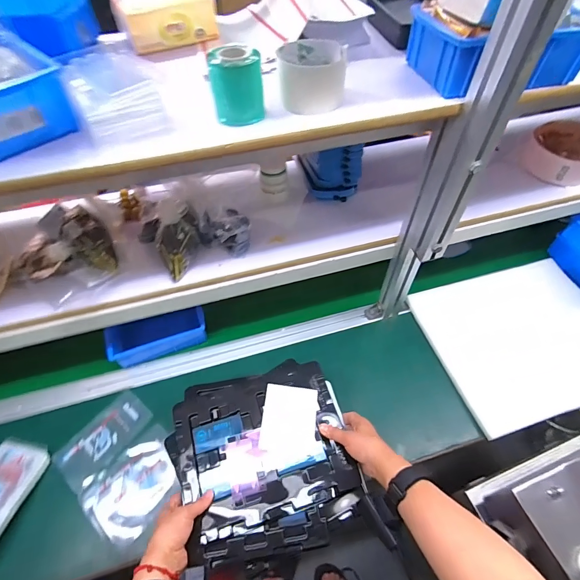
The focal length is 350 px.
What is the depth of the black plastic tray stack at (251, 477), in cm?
58.6
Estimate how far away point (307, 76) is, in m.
0.394
